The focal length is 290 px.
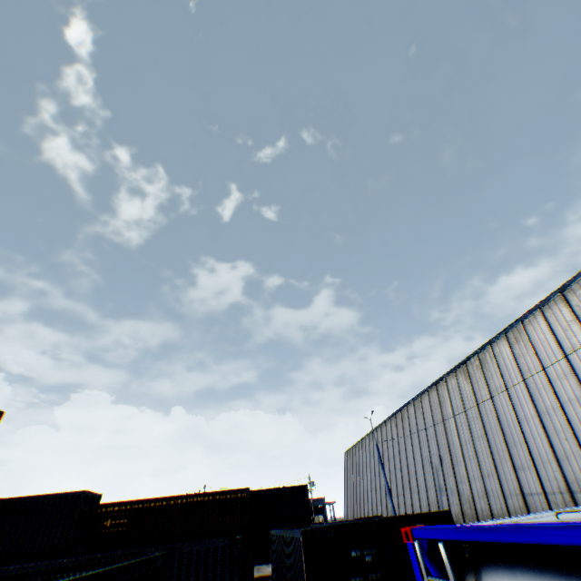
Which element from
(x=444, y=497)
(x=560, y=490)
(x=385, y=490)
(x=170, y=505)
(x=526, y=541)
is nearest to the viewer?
(x=526, y=541)

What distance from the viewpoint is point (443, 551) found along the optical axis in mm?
2697

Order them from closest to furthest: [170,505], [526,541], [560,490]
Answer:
[526,541] < [560,490] < [170,505]

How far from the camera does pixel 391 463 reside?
1229 inches

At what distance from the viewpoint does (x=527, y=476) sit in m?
15.7

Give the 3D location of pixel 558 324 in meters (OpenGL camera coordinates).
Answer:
(14.37, -1.82, -15.56)

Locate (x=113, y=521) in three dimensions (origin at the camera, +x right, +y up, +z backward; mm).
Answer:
(-13628, -17832, -22422)

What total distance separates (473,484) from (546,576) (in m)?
23.1

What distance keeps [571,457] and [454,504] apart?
10365 mm

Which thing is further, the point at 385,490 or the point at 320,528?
the point at 385,490

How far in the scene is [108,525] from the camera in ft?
73.0

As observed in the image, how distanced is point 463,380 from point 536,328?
7286mm

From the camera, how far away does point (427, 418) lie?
2616cm

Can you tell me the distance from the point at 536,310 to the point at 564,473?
8.89 metres

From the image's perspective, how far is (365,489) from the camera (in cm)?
3684

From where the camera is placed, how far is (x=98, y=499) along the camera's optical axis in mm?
18719

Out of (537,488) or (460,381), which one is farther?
(460,381)

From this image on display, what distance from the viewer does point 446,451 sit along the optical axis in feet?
74.6

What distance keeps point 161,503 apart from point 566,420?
1097 inches

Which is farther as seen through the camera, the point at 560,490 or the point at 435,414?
the point at 435,414

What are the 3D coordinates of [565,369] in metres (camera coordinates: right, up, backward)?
(13.99, -4.00, -14.80)

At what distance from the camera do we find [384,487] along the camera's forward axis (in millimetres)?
31844

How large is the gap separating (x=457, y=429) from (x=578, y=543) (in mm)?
24760
